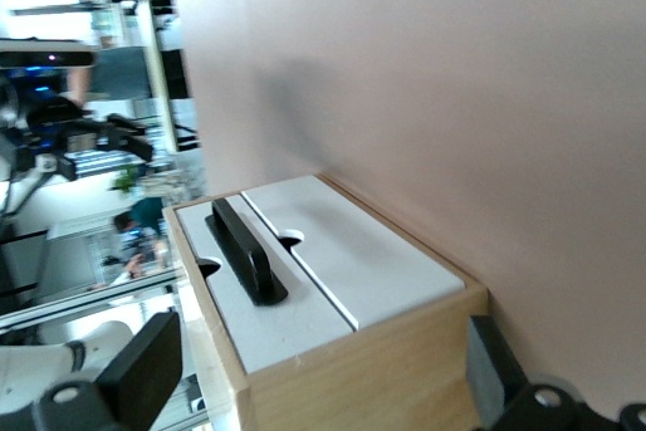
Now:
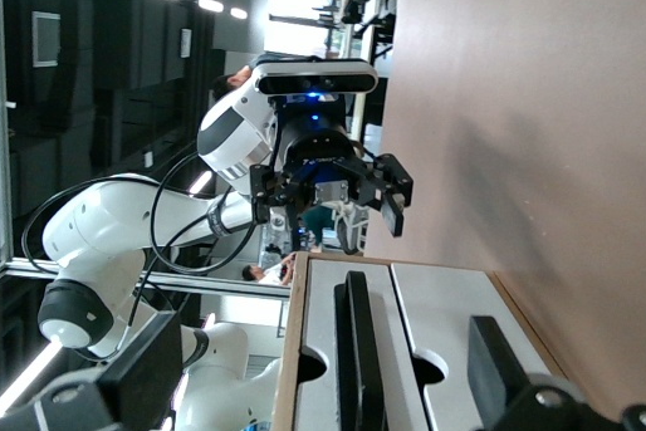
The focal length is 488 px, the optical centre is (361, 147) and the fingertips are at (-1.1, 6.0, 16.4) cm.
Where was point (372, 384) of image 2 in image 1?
[256, 248]
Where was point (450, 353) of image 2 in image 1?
[303, 226]
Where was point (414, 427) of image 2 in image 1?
[291, 268]
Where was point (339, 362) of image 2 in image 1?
[228, 258]
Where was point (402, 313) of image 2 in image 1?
[261, 217]
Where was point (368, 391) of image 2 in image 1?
[255, 253]
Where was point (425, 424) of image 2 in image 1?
[297, 265]
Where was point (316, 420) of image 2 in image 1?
[226, 289]
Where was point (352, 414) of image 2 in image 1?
[249, 274]
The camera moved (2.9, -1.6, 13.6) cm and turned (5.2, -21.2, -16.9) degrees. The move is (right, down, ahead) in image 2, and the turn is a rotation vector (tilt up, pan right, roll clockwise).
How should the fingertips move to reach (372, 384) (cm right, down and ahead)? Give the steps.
Same point in image 1: (256, 248)
Lens distortion: small
With the camera's turn undone = (256, 248) rotated by (-5.2, 21.2, 16.9) degrees = (404, 284)
Parallax in y = 284 - 384 = -100 px
Pixels from centre = 284 - 147 = 137 px
Depth = (focal length * move down - pixels from centre * move ahead) / parallax = (488 * (-1.6) - 137 * 13.6) / (-100) = (-780.8 - 1863.2) / (-100) = -2644 / (-100) = 26.4 cm
Right of the camera = (x - centre x) * depth / focal length = (372 - 361) * 26.4 / 488 = 0.6 cm
Down from the camera = (y - centre y) * depth / focal length = (384 - 147) * 26.4 / 488 = 12.8 cm
From the fingertips = (right, down, depth) - fingertips = (0.6, 12.8, 26.4) - (-1.1, 6.0, 16.4) = (1.7, 6.8, 10.0) cm
Would closing now pinch that exact spot? no
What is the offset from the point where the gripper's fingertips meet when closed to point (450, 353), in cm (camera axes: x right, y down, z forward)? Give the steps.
Same point in image 1: (303, 226)
Lens distortion: small
With the camera's turn undone = (303, 226) rotated by (-5.2, 21.2, 16.9) degrees = (456, 280)
Parallax in y = 280 - 353 = -73 px
Pixels from centre = 280 - 147 = 133 px
Depth = (focal length * move down - pixels from centre * move ahead) / parallax = (488 * (-1.6) - 133 * 13.6) / (-73) = (-780.8 - 1808.8) / (-73) = -2589.6 / (-73) = 35.5 cm
Right of the camera = (x - centre x) * depth / focal length = (450 - 361) * 35.5 / 488 = 6.5 cm
Down from the camera = (y - centre y) * depth / focal length = (353 - 147) * 35.5 / 488 = 15.0 cm
From the fingertips = (right, down, depth) - fingertips = (6.5, 15.0, 35.5) - (-1.1, 6.0, 16.4) = (7.6, 9.0, 19.1) cm
Would closing now pinch that exact spot? no
